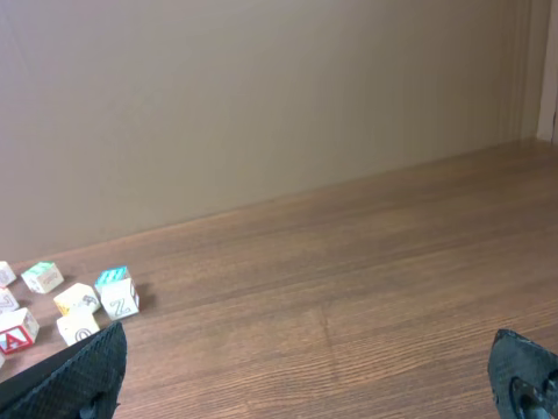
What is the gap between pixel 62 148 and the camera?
0.570 metres

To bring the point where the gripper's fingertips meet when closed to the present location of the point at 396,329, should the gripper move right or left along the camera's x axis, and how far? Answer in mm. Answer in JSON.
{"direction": "right", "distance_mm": 99}

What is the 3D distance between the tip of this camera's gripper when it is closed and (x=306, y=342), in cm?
26.2

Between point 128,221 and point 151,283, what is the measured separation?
179 mm

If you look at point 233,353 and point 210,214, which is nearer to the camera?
point 233,353

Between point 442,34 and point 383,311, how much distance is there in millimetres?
472

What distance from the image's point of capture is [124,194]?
610mm

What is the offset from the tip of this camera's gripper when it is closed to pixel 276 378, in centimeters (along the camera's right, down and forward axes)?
(-0.9, 10.6, 21.9)

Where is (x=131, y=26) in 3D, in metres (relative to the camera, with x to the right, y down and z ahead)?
(-0.196, -0.246, 0.519)

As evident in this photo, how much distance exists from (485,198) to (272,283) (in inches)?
12.56

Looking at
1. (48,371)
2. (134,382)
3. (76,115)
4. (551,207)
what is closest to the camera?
(48,371)

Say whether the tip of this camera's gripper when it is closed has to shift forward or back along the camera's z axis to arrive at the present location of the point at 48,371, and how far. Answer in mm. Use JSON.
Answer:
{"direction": "back", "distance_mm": 22}

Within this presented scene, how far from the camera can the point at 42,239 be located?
2.036 feet

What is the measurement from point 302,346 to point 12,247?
0.524 meters

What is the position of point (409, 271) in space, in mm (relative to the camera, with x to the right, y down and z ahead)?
(142, 67, 397)

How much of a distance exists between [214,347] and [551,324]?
29.8 centimetres

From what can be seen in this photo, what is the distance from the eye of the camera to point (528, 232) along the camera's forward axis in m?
0.416

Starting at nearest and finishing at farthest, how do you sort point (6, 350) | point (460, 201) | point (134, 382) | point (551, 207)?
point (134, 382) → point (6, 350) → point (551, 207) → point (460, 201)

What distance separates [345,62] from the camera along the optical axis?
578 millimetres

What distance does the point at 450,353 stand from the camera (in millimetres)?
296

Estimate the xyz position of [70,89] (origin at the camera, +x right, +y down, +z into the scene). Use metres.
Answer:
(-0.286, -0.166, 0.540)

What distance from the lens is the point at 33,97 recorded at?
538 millimetres

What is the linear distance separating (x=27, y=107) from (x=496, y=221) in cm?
64.3

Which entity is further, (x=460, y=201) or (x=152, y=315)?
(x=460, y=201)

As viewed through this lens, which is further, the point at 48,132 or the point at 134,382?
the point at 48,132

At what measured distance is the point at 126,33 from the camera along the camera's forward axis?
52.2 cm

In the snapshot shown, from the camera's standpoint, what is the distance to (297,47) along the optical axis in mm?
559
